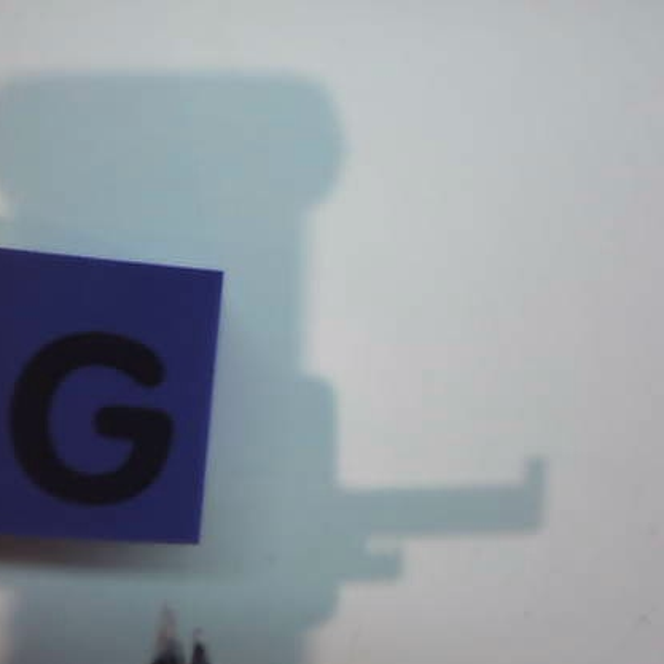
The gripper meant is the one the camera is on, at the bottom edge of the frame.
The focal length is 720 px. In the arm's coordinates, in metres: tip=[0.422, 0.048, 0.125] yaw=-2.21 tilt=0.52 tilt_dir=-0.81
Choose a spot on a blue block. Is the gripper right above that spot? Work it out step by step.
Blue block: at (72, 365)
Where the gripper would land: (188, 557)
Error right in the image ≈ -0.023 m
Error up in the image ≈ 0.038 m
Image right, in the arm's axes = (cos(yaw), sin(yaw)) = (cos(-2.21), sin(-2.21)) = (-0.597, -0.803)
Image up, in the arm's axes = (-sin(yaw), cos(yaw)) = (0.803, -0.597)
Move = error right × image right + error up × image up = -0.023 × (-0.597, -0.803) + 0.038 × (0.803, -0.597) = (0.044, -0.004) m
New position = tip + move = (0.422, 0.048) + (0.044, -0.004) = (0.466, 0.044) m
Distance to move = √(0.044² + (-0.004)²) = 0.044 m
Lined up (within 0.02 m)? 0.044 ≥ 0.02, so no
